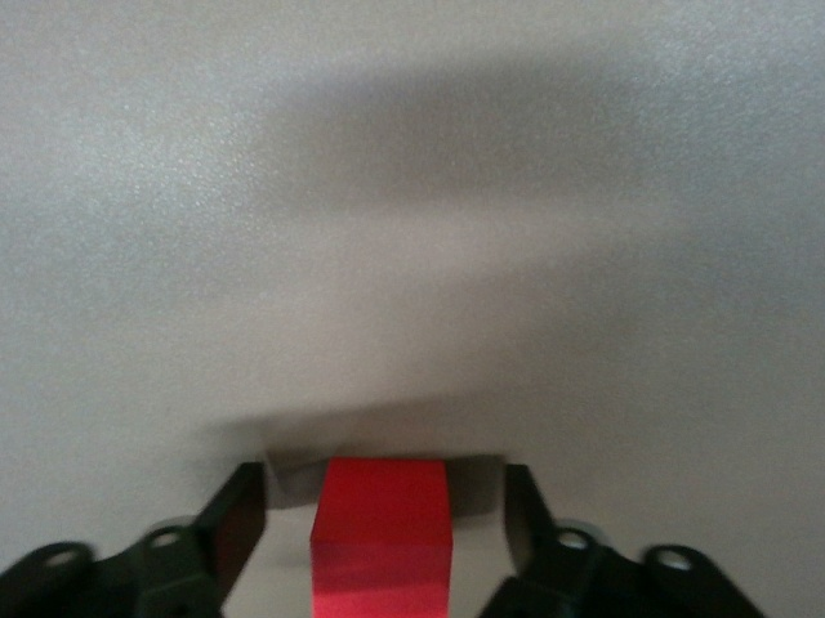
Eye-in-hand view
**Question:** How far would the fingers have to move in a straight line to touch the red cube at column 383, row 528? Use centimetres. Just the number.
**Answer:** 3.7

